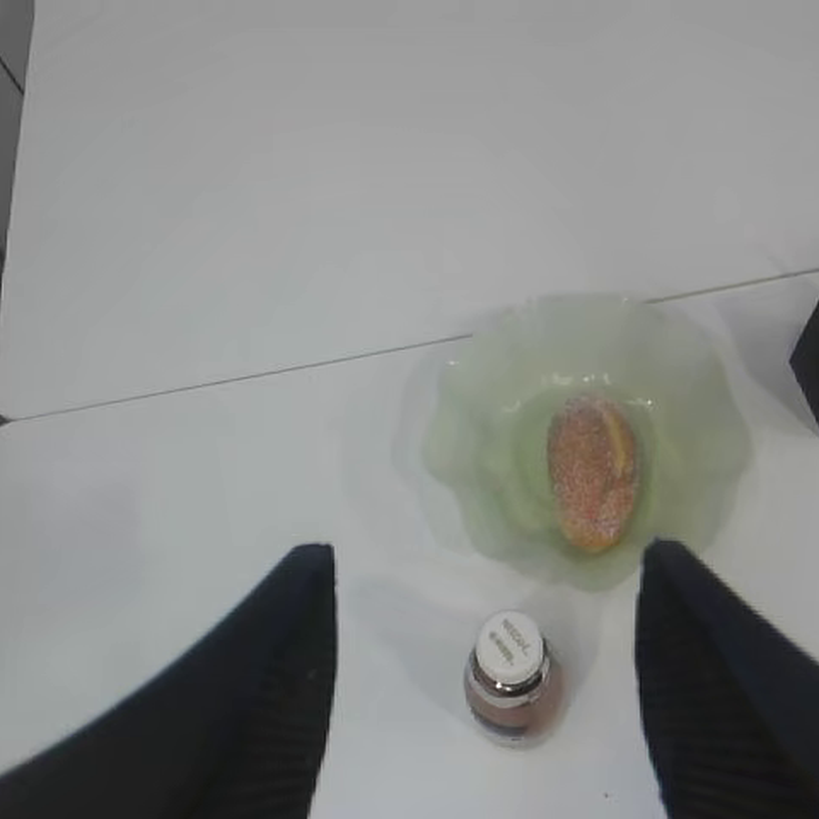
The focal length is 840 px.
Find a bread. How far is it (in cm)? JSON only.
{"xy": [592, 442], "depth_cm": 55.0}
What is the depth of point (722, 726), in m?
0.085
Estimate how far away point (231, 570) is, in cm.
59.4
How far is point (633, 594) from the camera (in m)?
0.563
